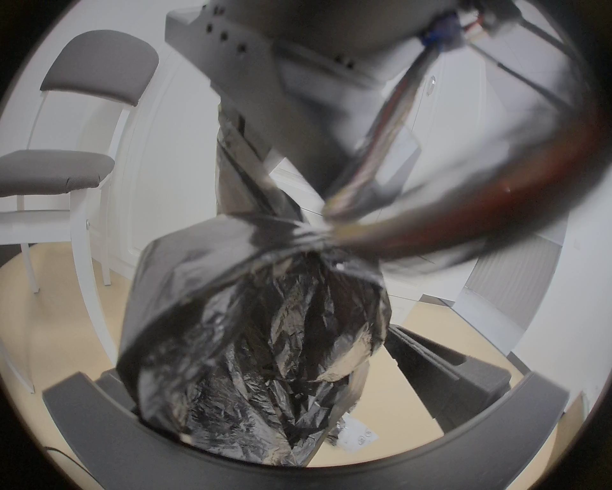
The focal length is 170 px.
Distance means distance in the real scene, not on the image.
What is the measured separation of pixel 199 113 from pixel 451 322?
2.236 m

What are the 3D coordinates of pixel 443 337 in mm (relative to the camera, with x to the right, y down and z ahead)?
(1022, 686, 905)

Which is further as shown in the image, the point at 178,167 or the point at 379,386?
the point at 379,386

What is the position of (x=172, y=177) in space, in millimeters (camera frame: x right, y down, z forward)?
(-366, -187, 355)

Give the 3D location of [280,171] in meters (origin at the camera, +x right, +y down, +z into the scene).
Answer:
(-0.067, -0.191, 0.403)

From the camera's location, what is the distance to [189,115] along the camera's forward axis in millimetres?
306

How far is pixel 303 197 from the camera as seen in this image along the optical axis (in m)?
0.433

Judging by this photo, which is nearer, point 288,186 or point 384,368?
point 288,186

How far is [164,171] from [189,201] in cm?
11.7

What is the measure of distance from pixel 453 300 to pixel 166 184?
9.049 ft

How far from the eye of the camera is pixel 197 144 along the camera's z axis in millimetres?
341

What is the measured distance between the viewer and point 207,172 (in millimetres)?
370

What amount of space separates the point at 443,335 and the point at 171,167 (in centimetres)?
178.5

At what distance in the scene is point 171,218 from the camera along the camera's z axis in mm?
391

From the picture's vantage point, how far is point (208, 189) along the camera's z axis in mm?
385

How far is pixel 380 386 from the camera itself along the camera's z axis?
445mm

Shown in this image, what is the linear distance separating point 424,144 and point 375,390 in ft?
2.786

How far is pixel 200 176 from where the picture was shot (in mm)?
370

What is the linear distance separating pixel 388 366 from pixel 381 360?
0.042 meters

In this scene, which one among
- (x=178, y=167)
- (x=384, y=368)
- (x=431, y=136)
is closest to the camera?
(x=178, y=167)

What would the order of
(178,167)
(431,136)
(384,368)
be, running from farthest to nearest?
(384,368) → (431,136) → (178,167)

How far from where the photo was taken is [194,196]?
38.5 centimetres
